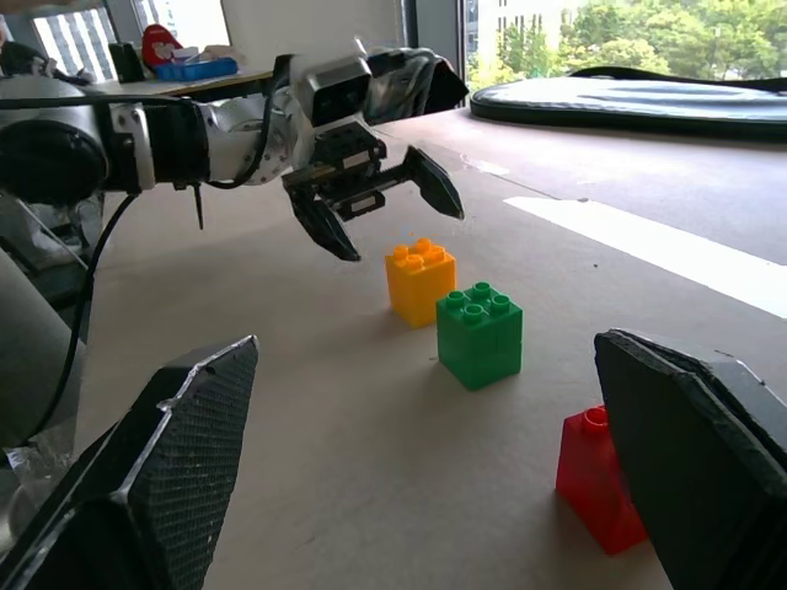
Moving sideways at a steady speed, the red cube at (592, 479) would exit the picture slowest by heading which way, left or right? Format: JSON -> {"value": "left"}
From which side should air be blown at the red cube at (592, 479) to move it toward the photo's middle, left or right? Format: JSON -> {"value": "right"}
